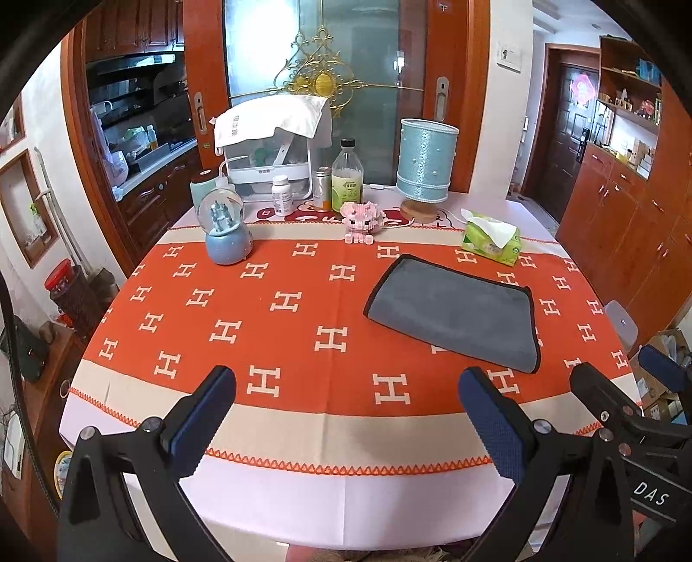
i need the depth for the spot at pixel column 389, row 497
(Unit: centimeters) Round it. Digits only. 24
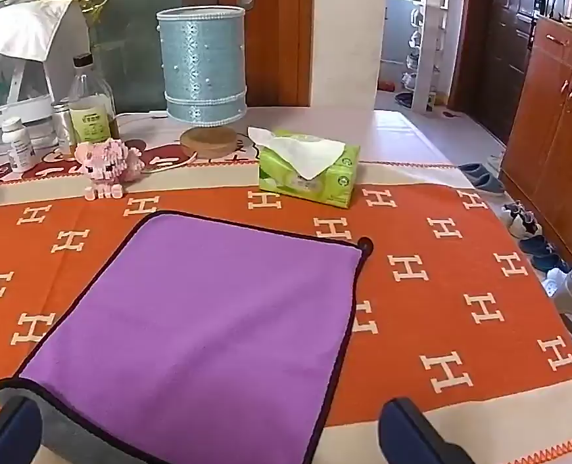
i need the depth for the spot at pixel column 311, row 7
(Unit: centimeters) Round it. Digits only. 75
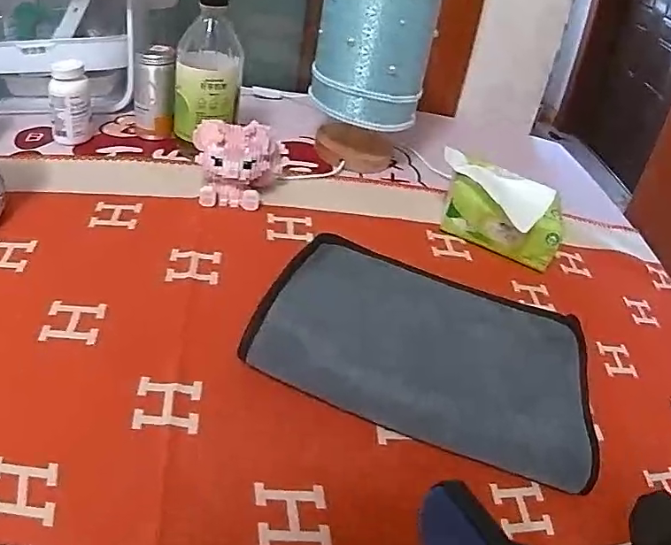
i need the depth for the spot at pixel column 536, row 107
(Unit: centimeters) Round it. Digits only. 92
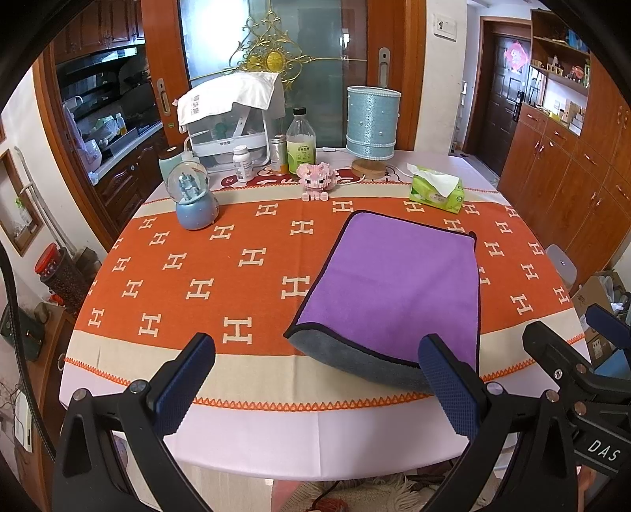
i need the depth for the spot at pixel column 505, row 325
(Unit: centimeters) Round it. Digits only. 32
